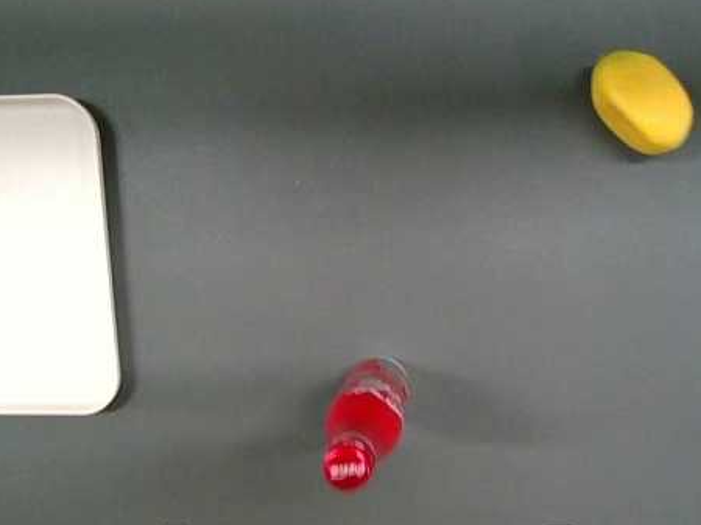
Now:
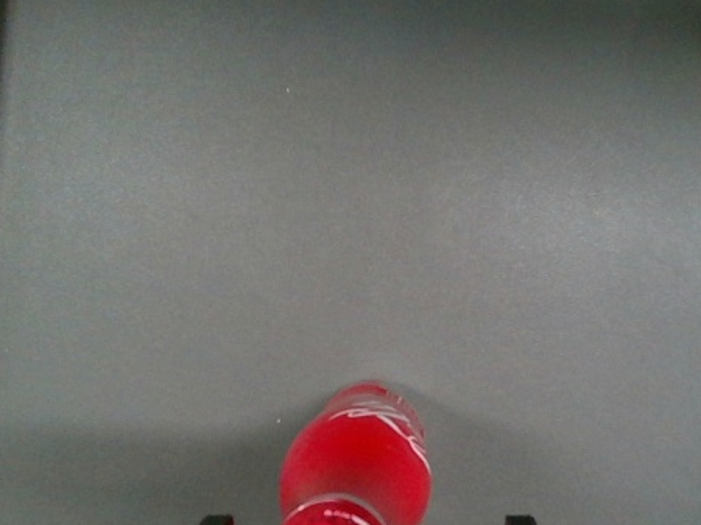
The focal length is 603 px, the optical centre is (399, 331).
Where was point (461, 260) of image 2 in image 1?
[418, 276]
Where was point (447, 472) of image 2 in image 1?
[423, 405]
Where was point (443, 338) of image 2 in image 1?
[412, 325]
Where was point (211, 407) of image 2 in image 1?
[277, 380]
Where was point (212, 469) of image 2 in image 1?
[282, 416]
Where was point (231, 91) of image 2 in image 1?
[262, 184]
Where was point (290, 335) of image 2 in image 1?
[318, 333]
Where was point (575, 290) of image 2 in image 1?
[492, 287]
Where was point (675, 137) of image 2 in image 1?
[549, 181]
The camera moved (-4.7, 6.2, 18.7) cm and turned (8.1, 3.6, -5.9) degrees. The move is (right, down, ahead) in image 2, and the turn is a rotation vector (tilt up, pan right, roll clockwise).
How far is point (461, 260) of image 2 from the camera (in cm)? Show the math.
Same point in image 1: (418, 276)
Lens distortion: small
Corrected for the turn = (418, 276) rotated by (-8.1, -3.6, 5.9) degrees = (381, 362)
Parallax in y = 362 − 260 = 102 px
Pixels from centre = 362 − 331 = 31 px
Depth = (focal length × move down − pixels from centre × move ahead) ÷ parallax = (603 × 6.2 − 31 × 18.7) ÷ 102 = (3738.6 − 579.7) ÷ 102 = 3158.9 ÷ 102 = 31.0 cm
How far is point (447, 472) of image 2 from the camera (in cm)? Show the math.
Same point in image 1: (423, 405)
Lens distortion: small
Corrected for the turn = (423, 405) rotated by (-8.1, -3.6, 5.9) degrees = (373, 494)
Parallax in x = 373 − 447 = -74 px
Pixels from centre = 373 − 399 = -26 px
Depth = (focal length × move right − pixels from centre × move ahead) ÷ parallax = (603 × (-4.7) − (-26) × 18.7) ÷ (-74) = (-2834.1 − (-486.2)) ÷ (-74) = -2347.9 ÷ (-74) = 31.7 cm
